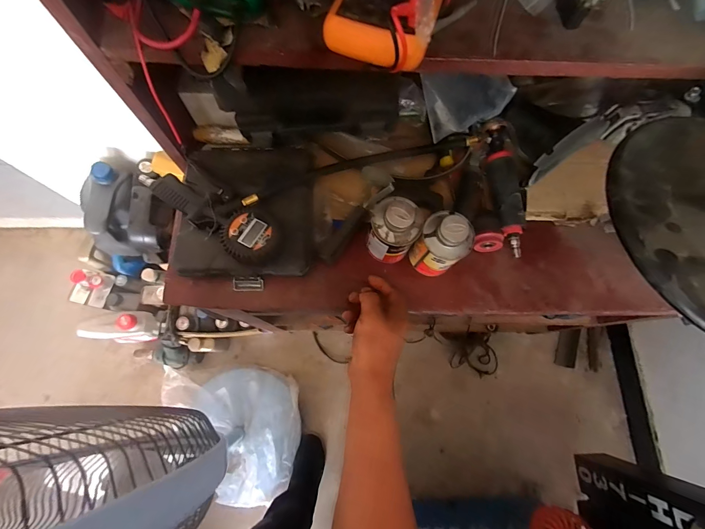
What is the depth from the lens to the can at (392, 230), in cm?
43.9
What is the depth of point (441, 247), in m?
0.406
